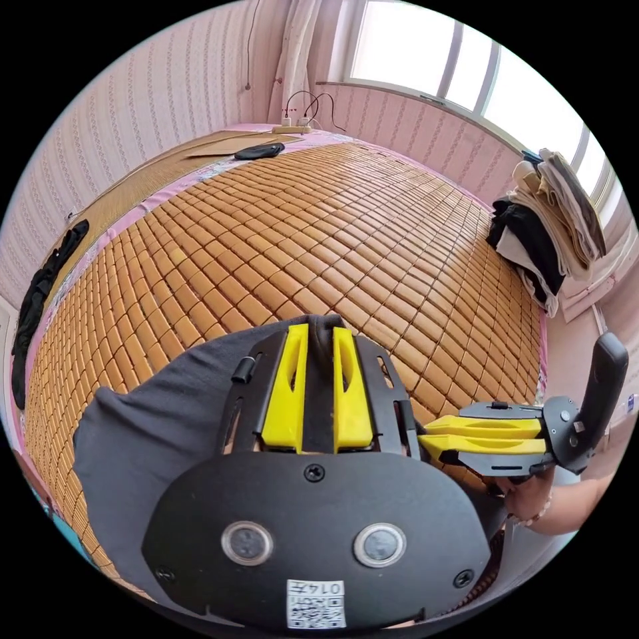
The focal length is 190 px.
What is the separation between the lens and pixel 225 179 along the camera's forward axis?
0.352 metres

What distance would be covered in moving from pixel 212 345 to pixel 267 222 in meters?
0.215

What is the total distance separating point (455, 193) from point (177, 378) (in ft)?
2.978

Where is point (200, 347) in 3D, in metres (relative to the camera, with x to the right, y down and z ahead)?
(-0.128, 0.022, 0.171)

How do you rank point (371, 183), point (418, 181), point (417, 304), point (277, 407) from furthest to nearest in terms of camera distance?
point (418, 181), point (371, 183), point (417, 304), point (277, 407)

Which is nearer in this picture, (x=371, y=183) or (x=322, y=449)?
(x=322, y=449)

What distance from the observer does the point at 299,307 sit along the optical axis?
0.681 feet

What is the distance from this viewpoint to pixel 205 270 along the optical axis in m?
0.220

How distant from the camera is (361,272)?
0.785 feet

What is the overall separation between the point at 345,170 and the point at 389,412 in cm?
58.4

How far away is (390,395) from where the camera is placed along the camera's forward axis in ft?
0.249

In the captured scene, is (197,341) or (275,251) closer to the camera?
(197,341)

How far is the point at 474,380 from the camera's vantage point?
0.607ft

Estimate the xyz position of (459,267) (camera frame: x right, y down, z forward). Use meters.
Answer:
(0.244, -0.103, 0.272)

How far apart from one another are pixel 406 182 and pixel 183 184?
64.9cm

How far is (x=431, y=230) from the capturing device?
314mm

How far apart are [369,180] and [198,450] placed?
605 millimetres

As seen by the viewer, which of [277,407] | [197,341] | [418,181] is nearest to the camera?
[277,407]

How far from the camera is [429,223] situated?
0.327m

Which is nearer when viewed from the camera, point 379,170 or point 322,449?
point 322,449

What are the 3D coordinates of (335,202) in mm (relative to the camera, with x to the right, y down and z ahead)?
(26, -238, 316)

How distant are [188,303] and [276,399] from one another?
0.201 metres

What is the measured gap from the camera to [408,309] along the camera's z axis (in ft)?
0.721
